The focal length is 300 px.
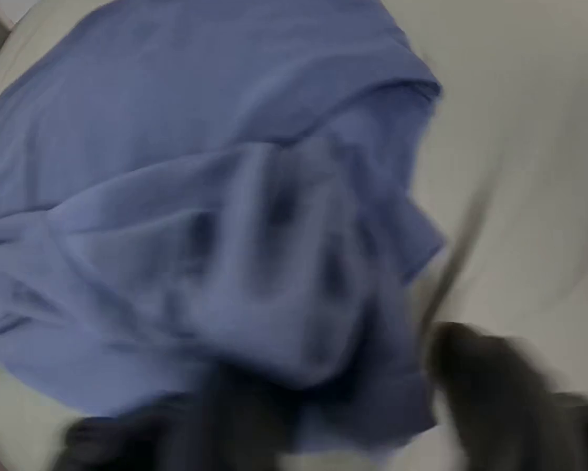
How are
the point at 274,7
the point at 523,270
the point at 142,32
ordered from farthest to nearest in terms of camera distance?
the point at 142,32, the point at 274,7, the point at 523,270

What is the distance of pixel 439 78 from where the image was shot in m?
0.122

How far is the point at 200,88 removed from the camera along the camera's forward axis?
15.1cm

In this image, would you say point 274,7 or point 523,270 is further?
point 274,7

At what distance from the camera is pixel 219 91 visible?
0.145m

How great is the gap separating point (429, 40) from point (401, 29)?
1.8 cm

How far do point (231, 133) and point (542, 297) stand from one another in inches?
6.10

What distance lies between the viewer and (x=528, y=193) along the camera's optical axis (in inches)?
3.95

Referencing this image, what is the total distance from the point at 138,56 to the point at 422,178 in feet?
0.692

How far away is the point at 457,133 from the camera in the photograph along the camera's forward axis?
0.114 meters

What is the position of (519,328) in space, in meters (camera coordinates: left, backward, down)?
(-0.087, -0.092, 0.040)

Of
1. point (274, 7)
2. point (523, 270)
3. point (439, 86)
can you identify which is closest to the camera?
point (523, 270)

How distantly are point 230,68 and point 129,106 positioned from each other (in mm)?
71

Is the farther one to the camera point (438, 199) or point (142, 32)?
point (142, 32)

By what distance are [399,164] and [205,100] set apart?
0.345 feet

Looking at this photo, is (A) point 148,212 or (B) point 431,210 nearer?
(B) point 431,210

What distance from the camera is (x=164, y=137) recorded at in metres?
0.144

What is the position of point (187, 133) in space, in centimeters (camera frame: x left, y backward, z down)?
(5.5, -14.1, -4.9)

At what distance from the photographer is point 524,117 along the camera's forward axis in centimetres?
10.6

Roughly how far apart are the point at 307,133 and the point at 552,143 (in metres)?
0.121

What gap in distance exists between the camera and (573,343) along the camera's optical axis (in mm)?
82

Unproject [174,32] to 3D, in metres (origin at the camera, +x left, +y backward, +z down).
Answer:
(0.096, -0.175, -0.140)

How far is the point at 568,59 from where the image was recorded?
10.4 cm
